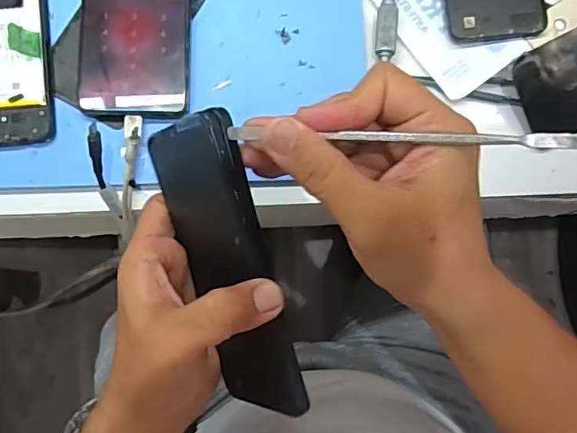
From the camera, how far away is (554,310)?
115.9cm

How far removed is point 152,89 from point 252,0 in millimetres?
103

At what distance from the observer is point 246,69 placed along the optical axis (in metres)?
0.39

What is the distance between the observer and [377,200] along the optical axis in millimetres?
223

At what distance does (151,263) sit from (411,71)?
0.25 meters

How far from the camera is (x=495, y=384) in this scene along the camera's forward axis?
0.29 m

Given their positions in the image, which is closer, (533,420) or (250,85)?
(533,420)

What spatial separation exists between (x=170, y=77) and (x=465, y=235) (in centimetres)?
24.4

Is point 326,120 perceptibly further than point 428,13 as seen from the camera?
No

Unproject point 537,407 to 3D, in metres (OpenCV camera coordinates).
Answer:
(0.148, 0.113, 0.293)

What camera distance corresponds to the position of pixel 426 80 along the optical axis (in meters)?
0.40

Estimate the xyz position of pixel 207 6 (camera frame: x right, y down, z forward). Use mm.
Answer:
(-59, -157, 401)

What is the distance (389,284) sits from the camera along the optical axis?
0.24 m

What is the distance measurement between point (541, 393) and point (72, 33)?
395 millimetres

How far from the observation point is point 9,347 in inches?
44.24

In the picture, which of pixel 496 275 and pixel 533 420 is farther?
pixel 533 420

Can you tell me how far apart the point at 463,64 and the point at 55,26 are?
0.30m

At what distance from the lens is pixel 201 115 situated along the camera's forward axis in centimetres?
26.0

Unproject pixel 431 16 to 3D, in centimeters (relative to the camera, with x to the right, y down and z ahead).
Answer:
(11.3, -15.6, 40.2)

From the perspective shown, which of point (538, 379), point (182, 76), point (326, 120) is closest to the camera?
point (326, 120)

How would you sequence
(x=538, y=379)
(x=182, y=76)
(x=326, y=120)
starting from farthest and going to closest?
(x=182, y=76) → (x=538, y=379) → (x=326, y=120)

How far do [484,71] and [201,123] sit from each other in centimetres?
24.1

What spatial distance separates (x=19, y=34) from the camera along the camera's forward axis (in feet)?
1.22
